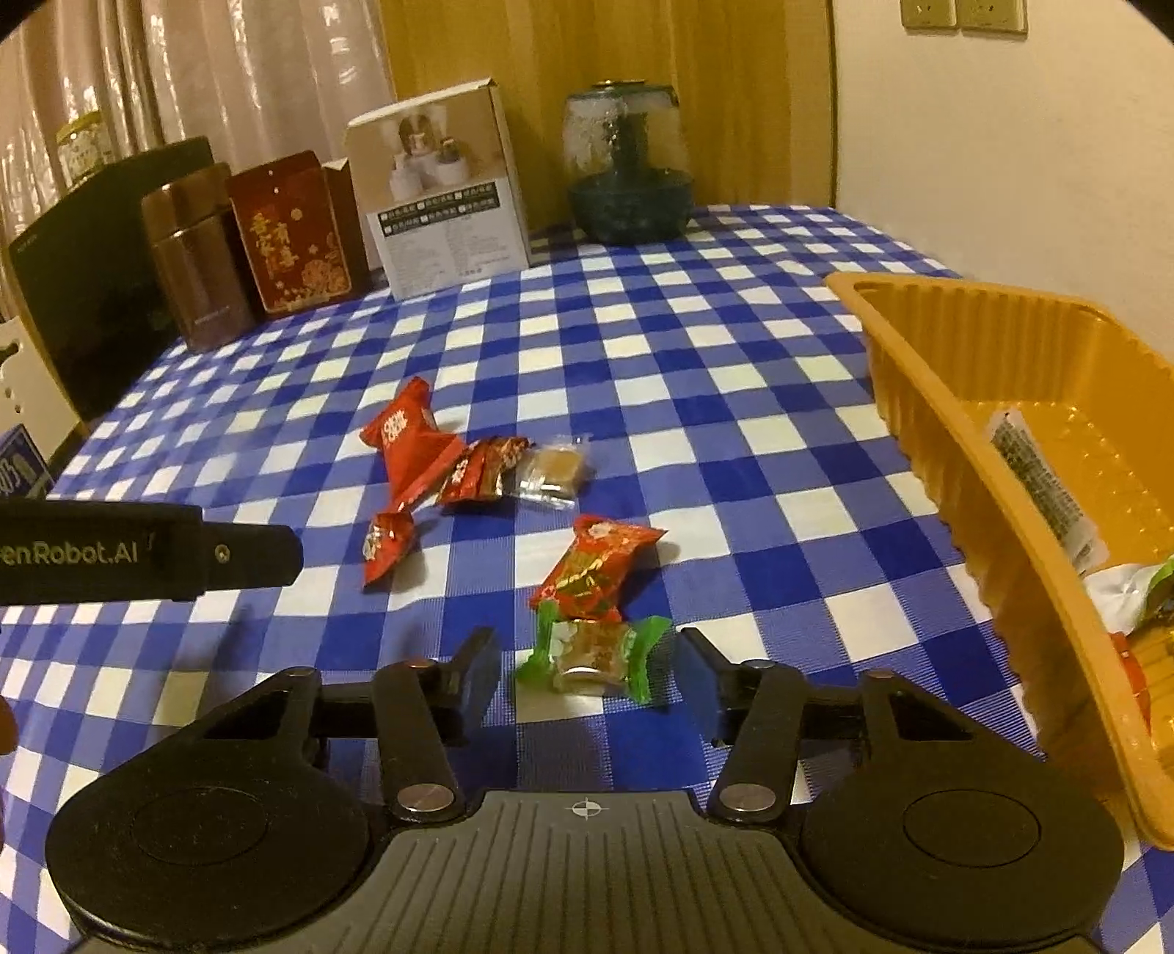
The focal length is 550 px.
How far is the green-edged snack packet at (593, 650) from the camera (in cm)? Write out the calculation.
Actual size ≈ 2.3 cm
Endpoints: (587, 694), (598, 621)
Size in the image = √((598 - 587)² + (694 - 621)²) = 74 px
Depth = focal length · actual size / size in the image = 550 · 2.3 / 74 = 17.1 cm
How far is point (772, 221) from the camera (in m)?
0.52
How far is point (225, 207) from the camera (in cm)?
40.9
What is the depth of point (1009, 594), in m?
0.14
